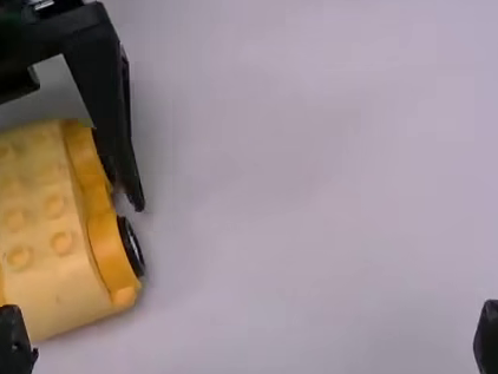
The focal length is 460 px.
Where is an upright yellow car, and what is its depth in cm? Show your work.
Position in the image: (43, 227)
Edge pixels: (8, 131), (80, 327)
Apparent size = √((80 − 8)² + (327 − 131)²) = 209 px
Physical size ≈ 8.7 cm
Distance = focal length × physical size ÷ apparent size = 460 × 8.7 ÷ 209 = 19.1 cm
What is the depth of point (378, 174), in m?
0.230
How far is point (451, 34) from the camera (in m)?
0.272
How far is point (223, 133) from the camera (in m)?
0.241
